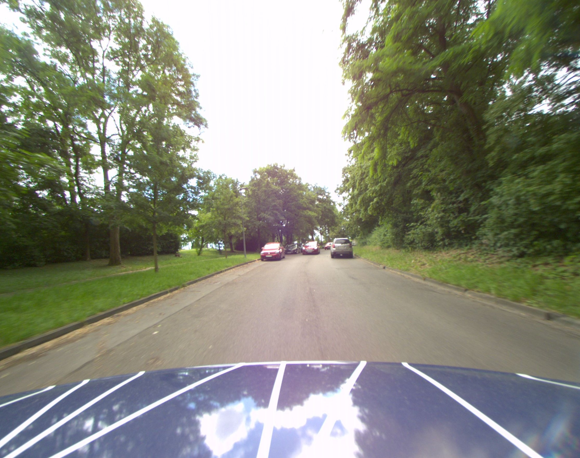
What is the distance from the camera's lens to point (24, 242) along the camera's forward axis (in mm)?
12037

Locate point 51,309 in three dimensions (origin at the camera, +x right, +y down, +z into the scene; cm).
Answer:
(-562, 190, 528)

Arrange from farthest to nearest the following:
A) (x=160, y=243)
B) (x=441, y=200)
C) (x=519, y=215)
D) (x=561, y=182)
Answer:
(x=160, y=243) > (x=441, y=200) > (x=519, y=215) > (x=561, y=182)

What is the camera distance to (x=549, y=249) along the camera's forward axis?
6203 mm

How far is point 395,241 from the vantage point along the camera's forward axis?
15458mm

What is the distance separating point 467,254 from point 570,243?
3.36 meters

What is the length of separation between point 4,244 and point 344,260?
19.9 metres

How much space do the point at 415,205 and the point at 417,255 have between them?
3.08 m

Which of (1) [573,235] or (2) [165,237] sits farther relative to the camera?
(2) [165,237]

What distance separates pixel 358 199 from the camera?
2081 cm

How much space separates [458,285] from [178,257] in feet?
80.5

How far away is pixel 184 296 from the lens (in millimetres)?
7417

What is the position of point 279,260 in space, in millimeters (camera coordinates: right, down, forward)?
(-929, 2723, 20081)

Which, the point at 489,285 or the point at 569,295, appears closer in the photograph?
the point at 569,295

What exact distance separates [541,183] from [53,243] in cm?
2412

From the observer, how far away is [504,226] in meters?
7.02

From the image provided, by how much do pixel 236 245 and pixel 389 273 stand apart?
1446 inches

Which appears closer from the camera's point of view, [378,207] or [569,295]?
[569,295]

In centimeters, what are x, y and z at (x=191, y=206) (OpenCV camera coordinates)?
(-479, -108, 1134)

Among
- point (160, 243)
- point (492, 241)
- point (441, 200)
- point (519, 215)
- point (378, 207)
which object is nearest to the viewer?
point (519, 215)

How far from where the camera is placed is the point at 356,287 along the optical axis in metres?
8.16

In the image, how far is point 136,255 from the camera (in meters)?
21.3

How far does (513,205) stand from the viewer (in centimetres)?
651
